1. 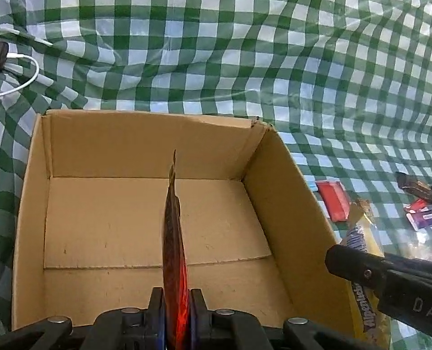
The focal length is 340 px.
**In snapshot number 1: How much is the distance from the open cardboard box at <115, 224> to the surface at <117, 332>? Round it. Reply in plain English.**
Around 30 centimetres.

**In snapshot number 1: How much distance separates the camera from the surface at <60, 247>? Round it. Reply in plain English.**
I'd say 33 centimetres.

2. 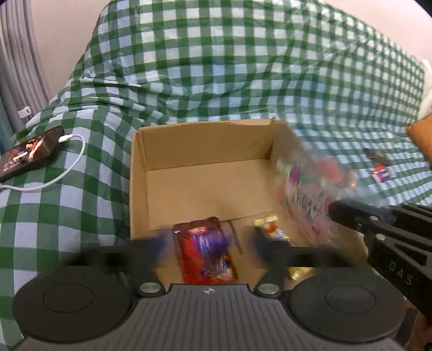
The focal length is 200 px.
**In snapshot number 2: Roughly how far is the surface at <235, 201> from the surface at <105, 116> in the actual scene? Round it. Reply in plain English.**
They're about 29 centimetres apart.

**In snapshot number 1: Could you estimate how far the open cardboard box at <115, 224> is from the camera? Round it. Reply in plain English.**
Around 37 centimetres.

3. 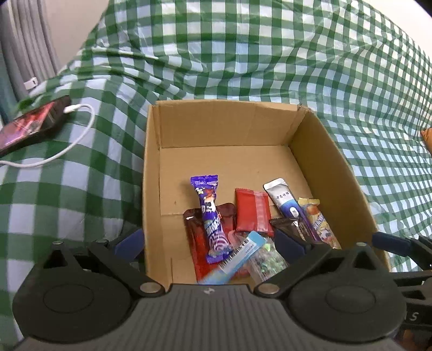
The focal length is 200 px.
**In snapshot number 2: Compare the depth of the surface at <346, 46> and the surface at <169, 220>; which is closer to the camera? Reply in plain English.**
The closer one is the surface at <169, 220>.

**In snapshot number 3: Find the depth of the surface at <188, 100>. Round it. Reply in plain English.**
Looks like 29 centimetres.

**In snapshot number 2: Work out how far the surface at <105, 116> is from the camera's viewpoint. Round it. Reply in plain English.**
Roughly 33 centimetres.

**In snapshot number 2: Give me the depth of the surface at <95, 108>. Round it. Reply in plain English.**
The depth is 32 centimetres.

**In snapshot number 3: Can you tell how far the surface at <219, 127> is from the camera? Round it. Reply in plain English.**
It's about 34 centimetres away.

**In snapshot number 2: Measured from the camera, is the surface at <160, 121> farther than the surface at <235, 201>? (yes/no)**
Yes.

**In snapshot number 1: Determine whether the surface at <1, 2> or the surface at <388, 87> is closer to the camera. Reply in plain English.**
It's the surface at <1, 2>.

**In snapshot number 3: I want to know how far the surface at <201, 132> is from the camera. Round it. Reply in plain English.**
Depth: 34 centimetres.

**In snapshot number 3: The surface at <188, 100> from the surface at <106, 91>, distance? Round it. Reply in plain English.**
The distance is about 14 centimetres.

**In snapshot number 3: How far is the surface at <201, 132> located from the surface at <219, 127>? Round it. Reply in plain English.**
About 3 centimetres.

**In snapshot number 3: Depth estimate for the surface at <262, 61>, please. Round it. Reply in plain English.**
It's roughly 45 centimetres from the lens.

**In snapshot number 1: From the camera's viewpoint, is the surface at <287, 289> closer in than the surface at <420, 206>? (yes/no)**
Yes.

